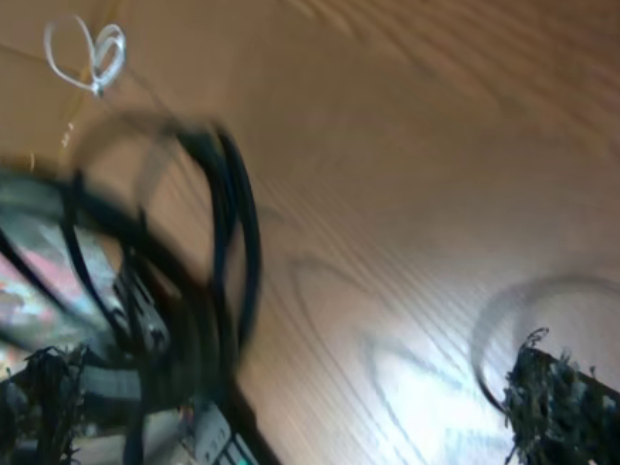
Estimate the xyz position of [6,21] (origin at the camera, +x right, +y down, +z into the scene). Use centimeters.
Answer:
(-47.3, -32.9, 67.9)

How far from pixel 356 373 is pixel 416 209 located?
0.505ft

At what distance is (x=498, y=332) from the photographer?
343 millimetres

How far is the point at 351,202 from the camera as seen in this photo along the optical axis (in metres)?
0.43

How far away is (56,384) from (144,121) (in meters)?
0.64

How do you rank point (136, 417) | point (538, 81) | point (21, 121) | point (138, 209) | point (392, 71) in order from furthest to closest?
point (21, 121) > point (138, 209) > point (136, 417) > point (392, 71) > point (538, 81)

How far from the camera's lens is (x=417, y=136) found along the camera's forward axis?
0.39 meters

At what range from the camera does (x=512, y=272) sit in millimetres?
340

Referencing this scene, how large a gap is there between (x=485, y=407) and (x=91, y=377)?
1.247ft

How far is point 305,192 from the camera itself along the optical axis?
0.46m

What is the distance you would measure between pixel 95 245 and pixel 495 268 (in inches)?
23.63

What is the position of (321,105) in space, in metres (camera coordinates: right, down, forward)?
(0.011, -0.127, 0.460)

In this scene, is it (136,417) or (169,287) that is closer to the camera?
(136,417)

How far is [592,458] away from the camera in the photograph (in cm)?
8.0

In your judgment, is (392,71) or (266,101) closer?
(392,71)

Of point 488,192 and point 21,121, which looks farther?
point 21,121

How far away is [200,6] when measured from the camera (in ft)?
1.97

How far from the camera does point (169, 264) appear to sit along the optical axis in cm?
60.0

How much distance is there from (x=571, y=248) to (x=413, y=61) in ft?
0.65

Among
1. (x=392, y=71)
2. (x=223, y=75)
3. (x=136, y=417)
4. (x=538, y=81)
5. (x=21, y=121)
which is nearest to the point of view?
(x=538, y=81)

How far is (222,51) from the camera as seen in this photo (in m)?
0.56

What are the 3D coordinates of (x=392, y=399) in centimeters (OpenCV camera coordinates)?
(6.8, 13.9, 39.1)

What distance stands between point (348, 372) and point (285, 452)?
0.12 m
